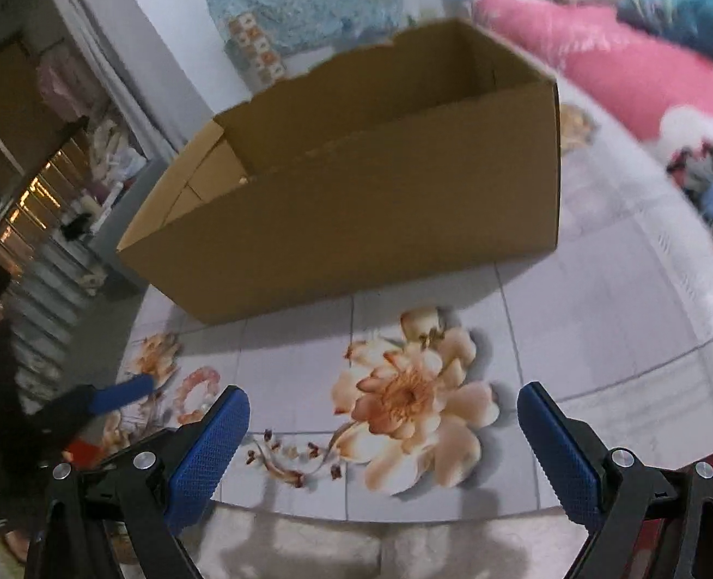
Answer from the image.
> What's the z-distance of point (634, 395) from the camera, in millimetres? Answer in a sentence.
The camera is separated from point (634, 395) by 115 millimetres.
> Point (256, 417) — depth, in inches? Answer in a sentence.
The camera sees point (256, 417) at a depth of 8.3 inches.
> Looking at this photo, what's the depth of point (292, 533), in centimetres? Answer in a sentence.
From the lens, point (292, 533) is about 17.5 centimetres away.
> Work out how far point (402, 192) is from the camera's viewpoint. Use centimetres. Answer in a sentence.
The range from the camera to point (402, 192) is 15.8 centimetres.
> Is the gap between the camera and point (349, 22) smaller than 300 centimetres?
yes
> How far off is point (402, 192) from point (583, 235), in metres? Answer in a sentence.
Point (402, 192) lies at a distance from point (583, 235) of about 0.122 metres.
